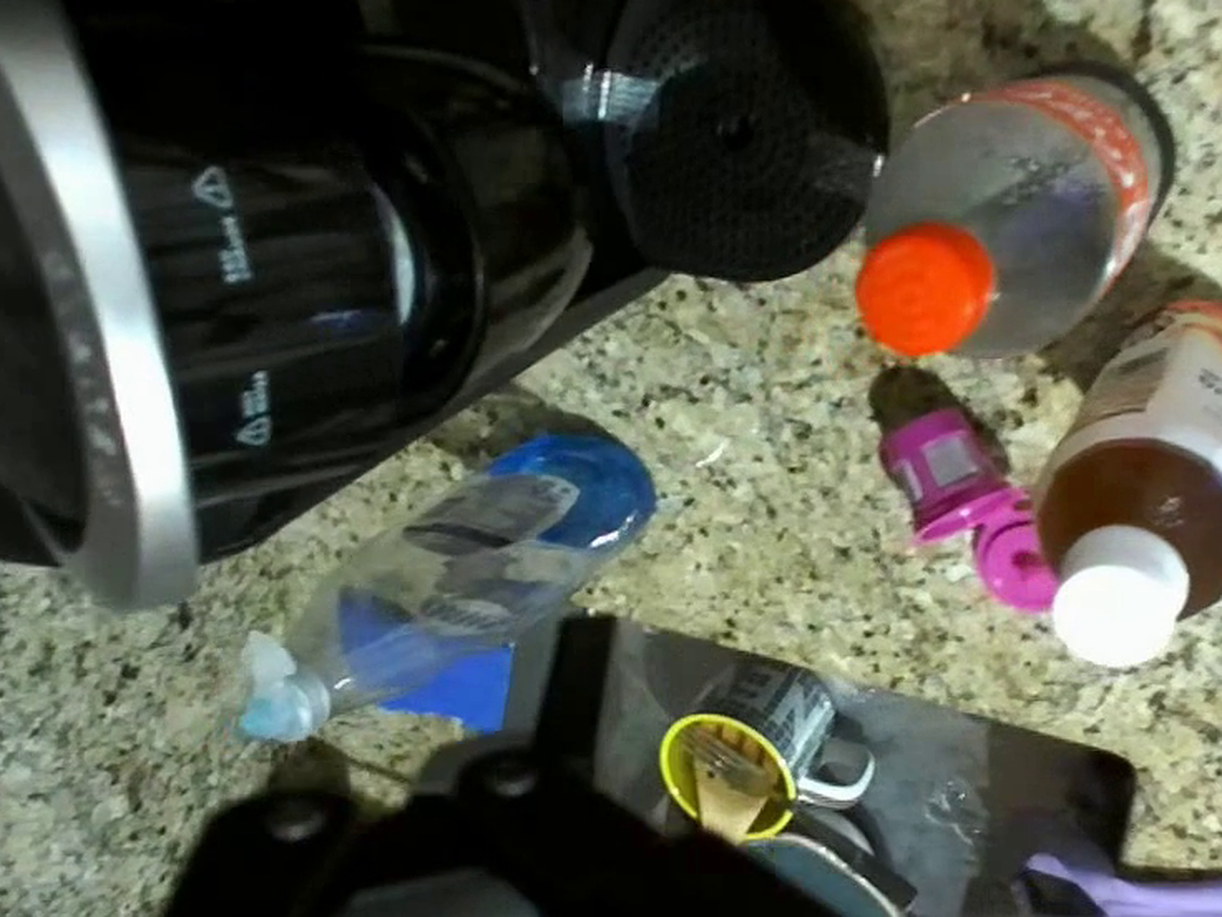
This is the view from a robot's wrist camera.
Operator: Does a 8 cm opening suffice to grasp the lid at pixel (x=925, y=281) across its width?
Robot: yes
Operator: At what distance from the camera does the lid at pixel (x=925, y=281) appear?
Robot: 28.5 cm
